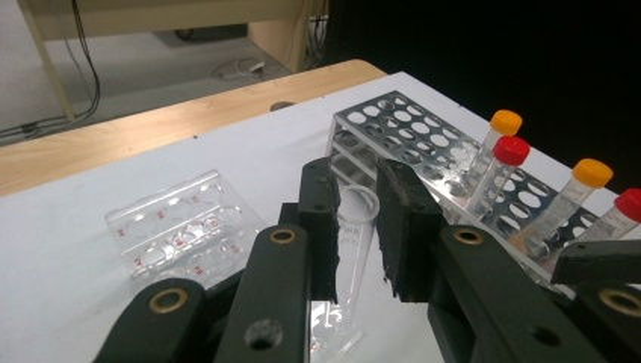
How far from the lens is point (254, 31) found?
2156 mm

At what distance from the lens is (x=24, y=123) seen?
4.319 ft

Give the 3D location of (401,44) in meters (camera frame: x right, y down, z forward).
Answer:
(0.305, -0.517, 1.232)

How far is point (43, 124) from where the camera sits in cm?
132.6

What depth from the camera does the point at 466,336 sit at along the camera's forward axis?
0.222 feet

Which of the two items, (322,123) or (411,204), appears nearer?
(411,204)

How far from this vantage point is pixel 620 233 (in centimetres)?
21.5

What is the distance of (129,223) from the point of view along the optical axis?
0.20 m

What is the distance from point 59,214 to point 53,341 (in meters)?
0.11

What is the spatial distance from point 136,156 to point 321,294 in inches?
12.88

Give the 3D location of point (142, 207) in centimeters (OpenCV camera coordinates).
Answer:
(-11.5, 1.7, 21.2)

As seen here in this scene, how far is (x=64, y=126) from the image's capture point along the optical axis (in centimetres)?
134.5

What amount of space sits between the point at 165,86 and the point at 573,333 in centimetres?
189.4

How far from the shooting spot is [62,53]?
1.72 meters

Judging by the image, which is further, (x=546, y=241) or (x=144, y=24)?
(x=144, y=24)

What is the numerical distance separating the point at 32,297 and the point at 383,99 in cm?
34.7

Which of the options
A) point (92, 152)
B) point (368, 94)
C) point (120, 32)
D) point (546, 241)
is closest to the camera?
point (546, 241)

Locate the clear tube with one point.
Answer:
(356, 233)
